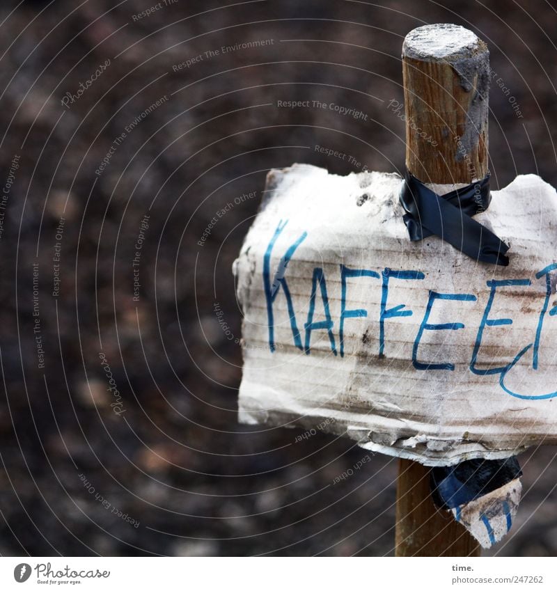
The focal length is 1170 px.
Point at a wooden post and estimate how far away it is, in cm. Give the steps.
Position in the image: (441, 162)
Opposite edges: (425, 555), (450, 24)
Span in the image = sqrt((450 - 425)**2 + (555 - 24)**2) = 532 px
Actual span ~ 24.7 cm
Distance = focal length * actual span / span in the image = 1170 * 24.7 / 532 = 54.3 cm
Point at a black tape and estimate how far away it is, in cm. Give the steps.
Position in the image: (452, 218)
Opposite edges: (402, 189), (507, 249)
Span in the image = sqrt((507 - 402)**2 + (249 - 189)**2) = 121 px
Actual span ~ 5.7 cm
Distance = focal length * actual span / span in the image = 1170 * 5.7 / 121 = 55.1 cm
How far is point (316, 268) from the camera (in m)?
0.586
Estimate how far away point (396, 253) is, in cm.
56.2
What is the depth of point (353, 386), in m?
0.578
